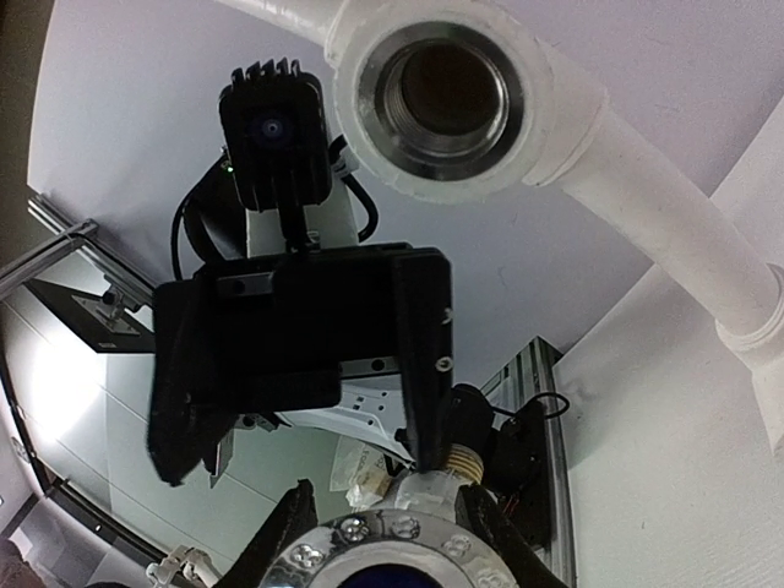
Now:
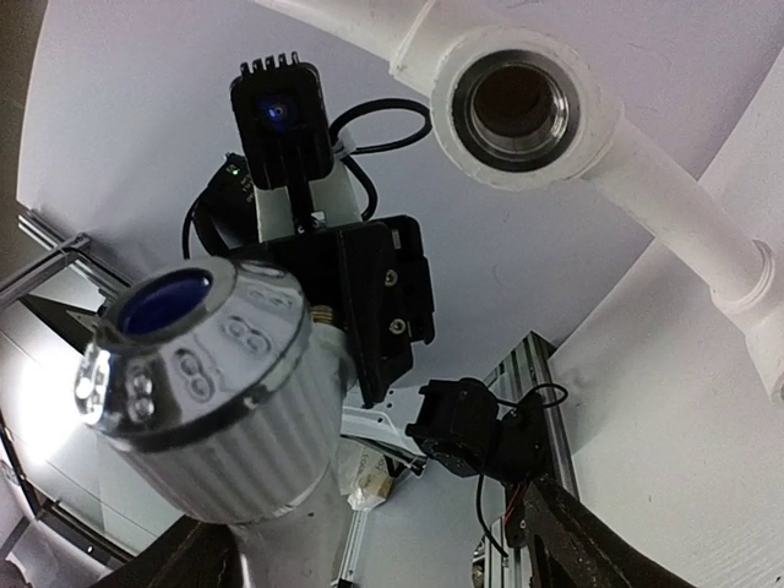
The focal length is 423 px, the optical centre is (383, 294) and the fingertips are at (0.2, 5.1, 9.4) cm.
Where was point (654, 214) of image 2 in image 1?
[646, 232]
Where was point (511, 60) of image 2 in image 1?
[432, 36]
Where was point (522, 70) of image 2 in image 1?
[452, 49]
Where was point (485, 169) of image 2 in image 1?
[405, 177]
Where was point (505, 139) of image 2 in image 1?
[442, 137]
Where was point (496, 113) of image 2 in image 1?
[441, 106]
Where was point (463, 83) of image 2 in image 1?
[372, 69]
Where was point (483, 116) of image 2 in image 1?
[417, 111]
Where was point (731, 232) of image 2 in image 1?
[743, 256]
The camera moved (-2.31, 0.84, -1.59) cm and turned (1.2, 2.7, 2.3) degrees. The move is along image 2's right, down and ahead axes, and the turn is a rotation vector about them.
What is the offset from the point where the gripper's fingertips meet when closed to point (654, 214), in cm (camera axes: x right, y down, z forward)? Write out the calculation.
In image 1: (646, 232)
Lens distortion: too large to triangulate
Depth ~ 11.7 cm
Right of the camera ~ 8.9 cm
Down from the camera ~ -2.6 cm
From the fingertips = (right, down, depth) - fingertips = (8.9, -2.6, 11.7) - (0.2, 5.1, 9.4) = (8.7, -7.7, 2.3) cm
Is that point where the fingertips would close? no
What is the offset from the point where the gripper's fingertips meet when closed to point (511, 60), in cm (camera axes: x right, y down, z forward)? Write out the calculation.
In image 1: (432, 36)
Lens distortion: too large to triangulate
Depth ~ 7.5 cm
Right of the camera ~ 2.6 cm
Down from the camera ~ -4.8 cm
From the fingertips = (right, down, depth) - fingertips = (2.6, -4.8, 7.5) - (0.2, 5.1, 9.4) = (2.4, -9.9, -1.9) cm
Is that point where the fingertips would close? no
